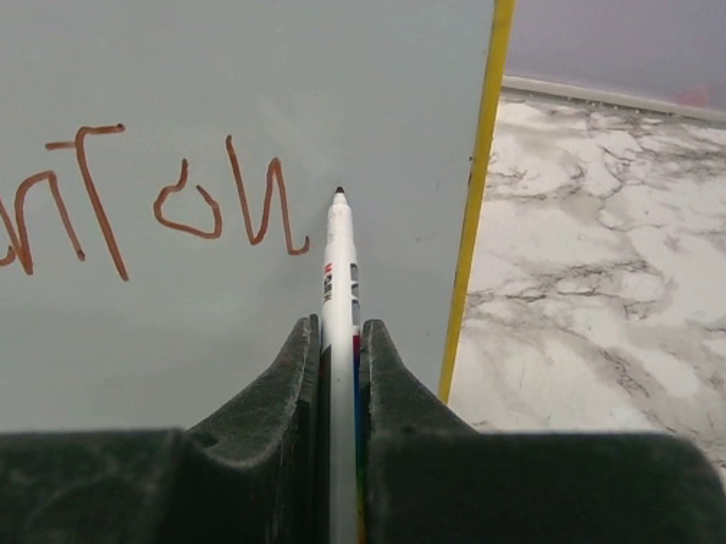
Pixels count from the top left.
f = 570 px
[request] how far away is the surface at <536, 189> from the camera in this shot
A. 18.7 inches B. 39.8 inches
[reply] A
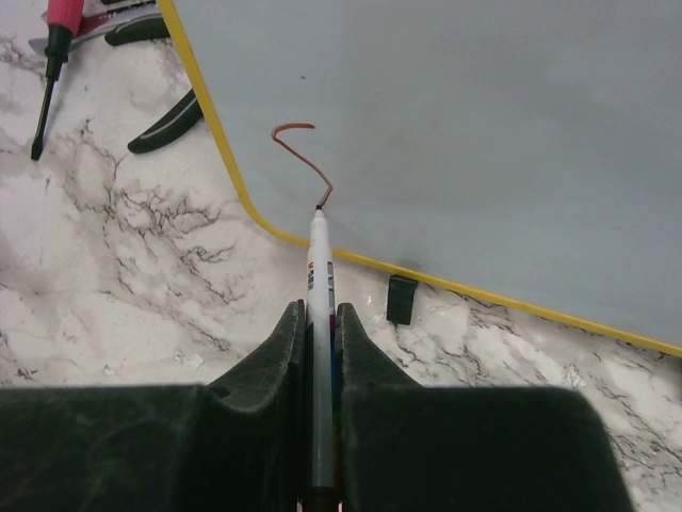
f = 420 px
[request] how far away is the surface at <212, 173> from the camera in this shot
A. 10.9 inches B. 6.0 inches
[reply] A
